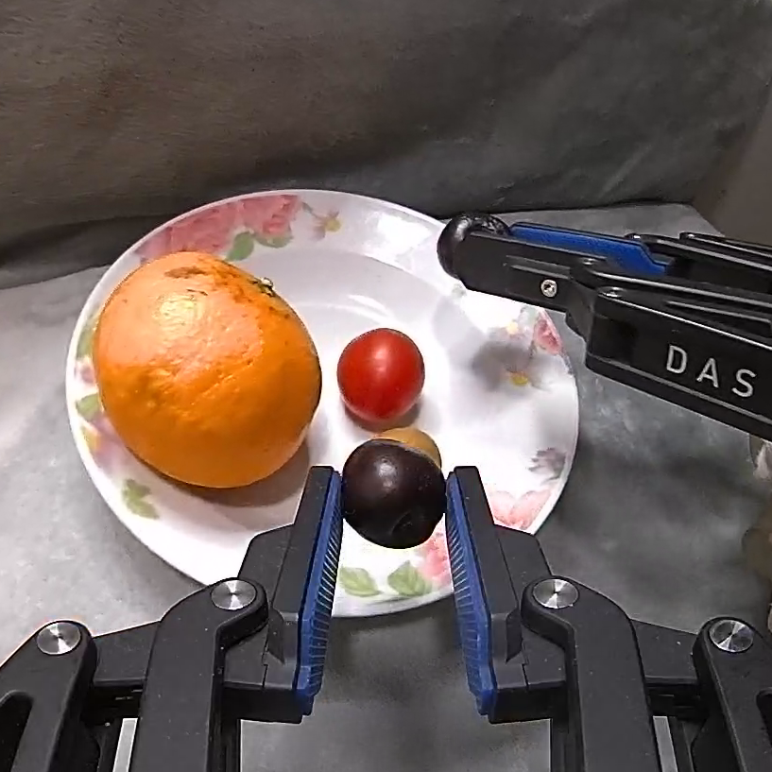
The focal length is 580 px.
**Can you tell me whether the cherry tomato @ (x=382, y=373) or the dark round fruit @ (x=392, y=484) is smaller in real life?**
the dark round fruit

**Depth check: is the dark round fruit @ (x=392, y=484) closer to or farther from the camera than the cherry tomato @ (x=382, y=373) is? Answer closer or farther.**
closer

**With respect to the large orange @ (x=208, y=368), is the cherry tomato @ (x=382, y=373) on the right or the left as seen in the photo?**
right

